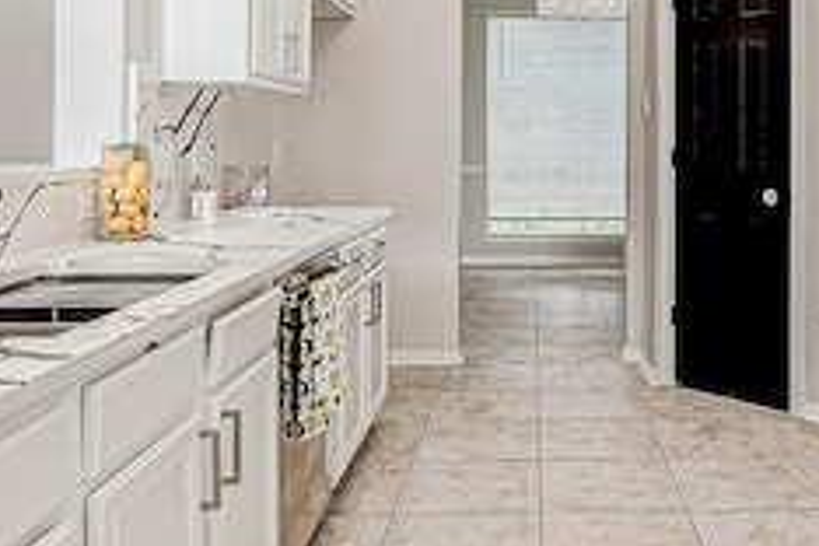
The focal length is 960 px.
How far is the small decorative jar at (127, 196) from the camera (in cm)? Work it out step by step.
Edges: (124, 142), (123, 238)
True size ~ 27.1 cm
Apparent size = sqrt((124 - 123)**2 + (238 - 142)**2) = 96 px
Depth = focal length * true size / apparent size = 960 * 27.1 / 96 = 271.0 cm
